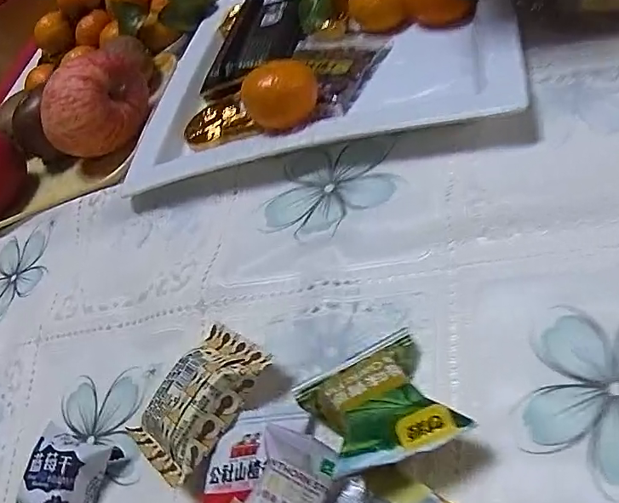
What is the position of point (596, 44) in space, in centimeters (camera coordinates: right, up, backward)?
(15.8, 12.6, -32.8)

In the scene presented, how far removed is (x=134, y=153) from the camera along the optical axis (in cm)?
42.8

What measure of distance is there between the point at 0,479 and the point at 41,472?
0.074m

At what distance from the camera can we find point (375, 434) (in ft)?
0.691

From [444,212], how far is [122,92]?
25.6 centimetres

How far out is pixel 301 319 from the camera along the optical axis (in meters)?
0.293

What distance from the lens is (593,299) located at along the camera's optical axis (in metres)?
0.239

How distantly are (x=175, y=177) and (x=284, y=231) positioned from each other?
8.7 cm

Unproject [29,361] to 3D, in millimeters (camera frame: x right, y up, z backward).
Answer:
(-177, -60, -367)

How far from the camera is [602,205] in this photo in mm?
264

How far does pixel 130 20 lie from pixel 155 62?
0.045 m

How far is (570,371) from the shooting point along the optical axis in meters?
0.225

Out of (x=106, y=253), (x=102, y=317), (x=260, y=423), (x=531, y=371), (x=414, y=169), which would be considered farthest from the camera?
(x=106, y=253)

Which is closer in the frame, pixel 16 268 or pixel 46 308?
pixel 46 308

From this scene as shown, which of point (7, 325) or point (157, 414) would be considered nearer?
point (157, 414)

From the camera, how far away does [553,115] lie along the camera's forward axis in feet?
1.012

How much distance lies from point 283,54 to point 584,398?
298mm

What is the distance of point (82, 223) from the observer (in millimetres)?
422

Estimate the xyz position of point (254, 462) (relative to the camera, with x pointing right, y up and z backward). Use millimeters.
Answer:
(-24, -83, -244)

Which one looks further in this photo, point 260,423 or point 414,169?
point 414,169

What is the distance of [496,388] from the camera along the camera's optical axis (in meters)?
0.234

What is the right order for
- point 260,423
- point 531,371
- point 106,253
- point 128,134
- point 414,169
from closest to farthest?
1. point 531,371
2. point 260,423
3. point 414,169
4. point 106,253
5. point 128,134

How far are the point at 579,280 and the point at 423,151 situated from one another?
4.59 inches
